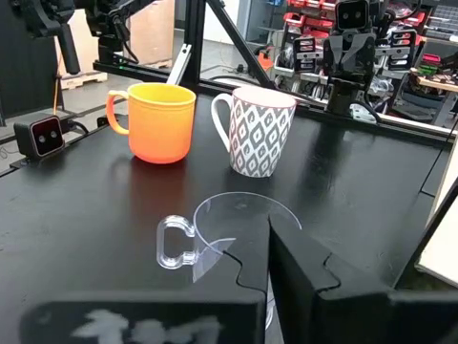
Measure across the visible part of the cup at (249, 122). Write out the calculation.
Physical size ≈ 11.8 cm
Opposite edges: (237, 171), (258, 87)
Size in pixels = √((258 - 237)² + (171 - 87)²) = 87 px
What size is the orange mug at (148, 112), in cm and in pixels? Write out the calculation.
Physical size ≈ 10.6 cm
Opposite edges: (144, 160), (152, 83)
Size in pixels = √((152 - 144)² + (160 - 83)²) = 77 px
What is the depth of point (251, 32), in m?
5.292
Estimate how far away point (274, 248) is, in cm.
8.5
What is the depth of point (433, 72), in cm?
192.8
